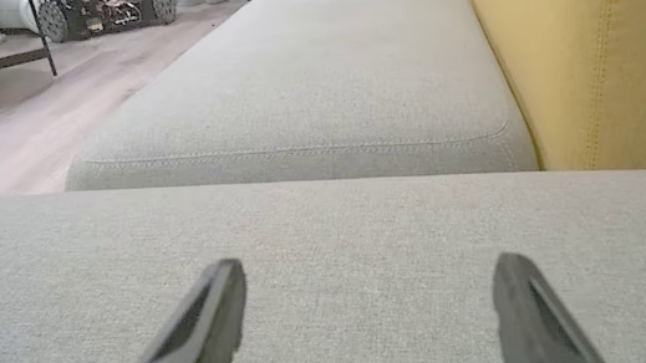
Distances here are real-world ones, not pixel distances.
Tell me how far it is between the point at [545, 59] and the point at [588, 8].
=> I'd say 11.4 centimeters.
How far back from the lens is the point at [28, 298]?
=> Looks like 38.4 centimeters.
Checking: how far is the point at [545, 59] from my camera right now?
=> That's 67.9 centimeters.
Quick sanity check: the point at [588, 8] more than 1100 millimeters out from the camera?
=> No
